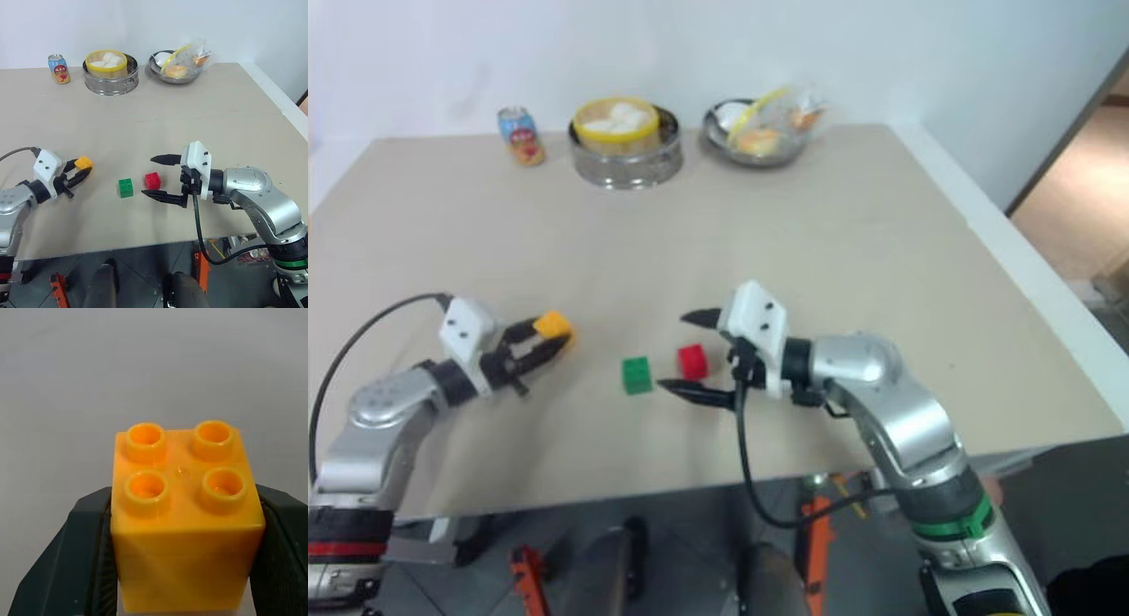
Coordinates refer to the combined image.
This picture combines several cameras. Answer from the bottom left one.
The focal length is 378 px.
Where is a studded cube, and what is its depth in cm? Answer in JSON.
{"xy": [185, 518], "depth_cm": 7.6}
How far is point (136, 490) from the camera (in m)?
0.08
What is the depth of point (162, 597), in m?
0.09
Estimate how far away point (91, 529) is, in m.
0.07
